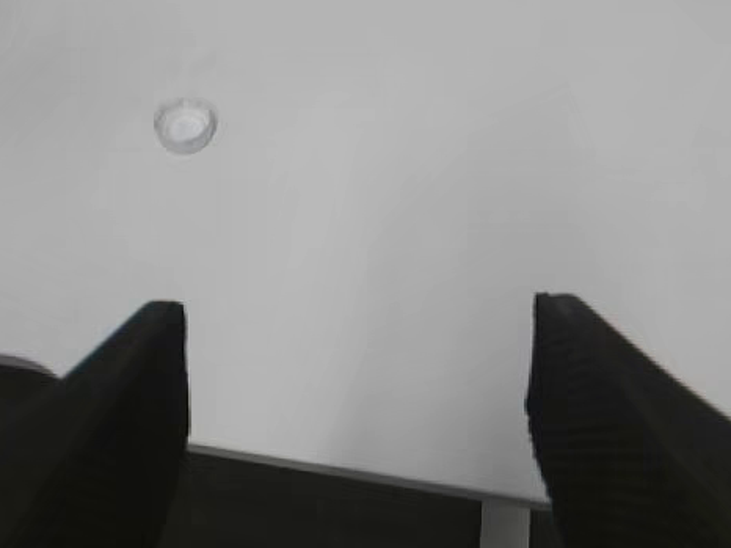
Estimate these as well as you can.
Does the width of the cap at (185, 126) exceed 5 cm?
No
